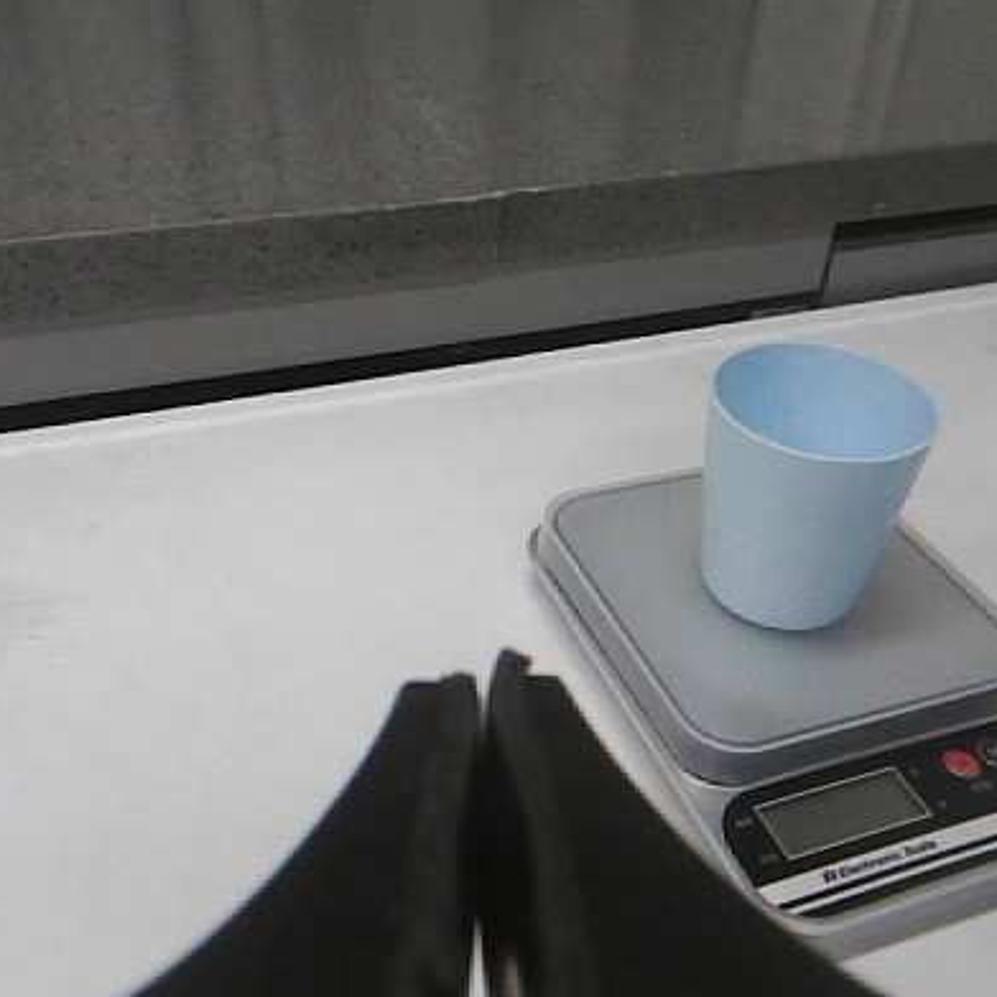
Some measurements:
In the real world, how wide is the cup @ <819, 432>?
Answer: 0.067 metres
